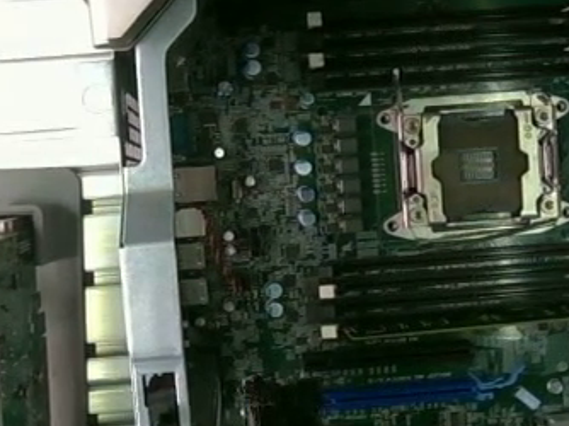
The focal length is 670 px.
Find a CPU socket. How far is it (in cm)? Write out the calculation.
Location: (477, 154)
Edge pixels: (399, 171), (557, 161)
Span in pixels = √((557 − 399)² + (171 − 161)²) = 158 px
True span ≈ 8.4 cm
Distance from the camera = focal length × true span ÷ span in pixels = 670 × 8.4 ÷ 158 = 35.6 cm
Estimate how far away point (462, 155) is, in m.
0.348
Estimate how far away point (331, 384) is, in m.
0.354
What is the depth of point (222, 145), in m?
0.349
